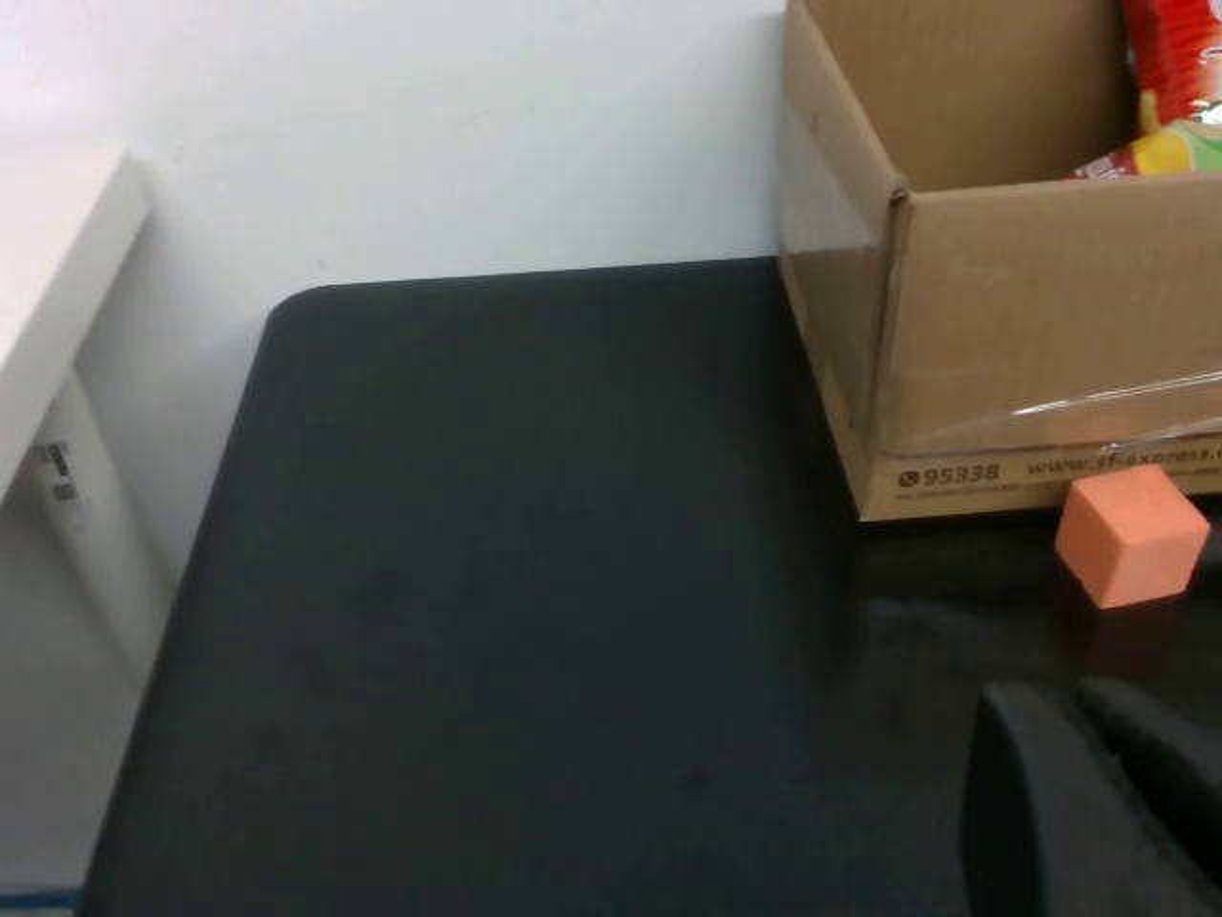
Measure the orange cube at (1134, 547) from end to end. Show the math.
Real size ≈ 4.9 cm
Edges: (1118, 473), (1147, 600)
Size in the image = √((1147 - 1118)² + (600 - 473)²) = 130 px
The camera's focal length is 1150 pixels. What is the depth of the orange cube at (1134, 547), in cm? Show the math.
Depth = focal length · real size / size in the image = 1150 · 4.9 / 130 = 43.3 cm
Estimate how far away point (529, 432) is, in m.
0.539
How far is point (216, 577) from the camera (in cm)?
47.4
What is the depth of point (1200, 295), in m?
0.408
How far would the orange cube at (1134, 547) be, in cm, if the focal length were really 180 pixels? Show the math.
Depth = focal length · real size / size in the image = 180 · 4.9 / 130 = 6.8 cm
